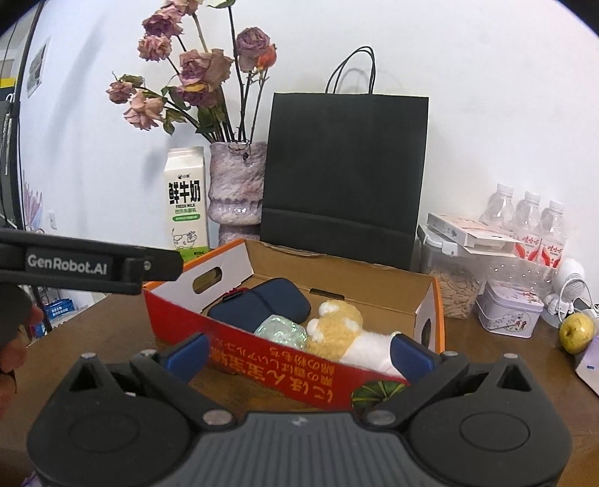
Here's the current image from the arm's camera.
delta depth the seed jar at <455, 281> vs the yellow-and-white plush toy at <344, 333>? Round it. Use a full sentence.
From the camera, the seed jar at <455, 281> is more distant than the yellow-and-white plush toy at <344, 333> by 11 centimeters.

delta depth the navy zip pouch at <258, 305> vs the pale green shiny ball at <281, 330>? Round it. Use a full sentence.
From the camera, the navy zip pouch at <258, 305> is more distant than the pale green shiny ball at <281, 330> by 7 centimeters.

delta depth the small tin at <511, 311> vs the open cardboard box at <285, 378>? Round it. Use a full sentence.
From the camera, the small tin at <511, 311> is more distant than the open cardboard box at <285, 378> by 9 centimeters.

delta depth the point at <443, 139> vs the point at <287, 395>? Round it. Use a full sentence.
From the camera, the point at <443, 139> is more distant than the point at <287, 395> by 15 centimeters.

